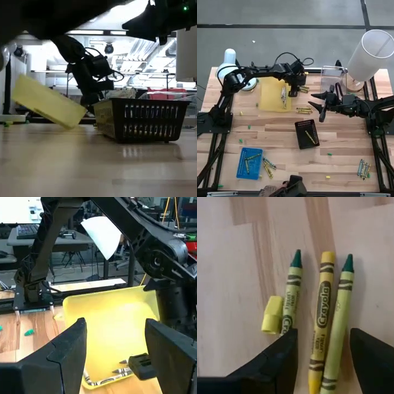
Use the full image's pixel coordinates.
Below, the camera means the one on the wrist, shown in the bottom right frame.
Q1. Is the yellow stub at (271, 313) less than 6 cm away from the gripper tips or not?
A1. yes

